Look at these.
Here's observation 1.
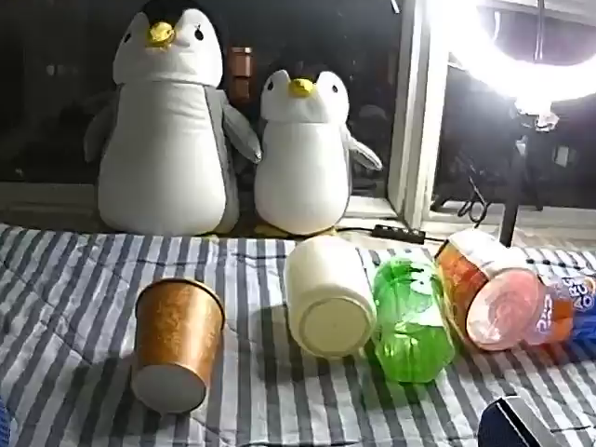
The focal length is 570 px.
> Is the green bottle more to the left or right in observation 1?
right
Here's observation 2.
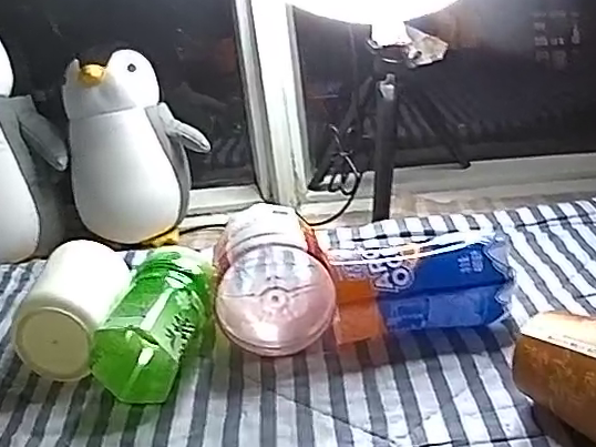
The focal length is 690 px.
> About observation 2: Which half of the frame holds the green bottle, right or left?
left
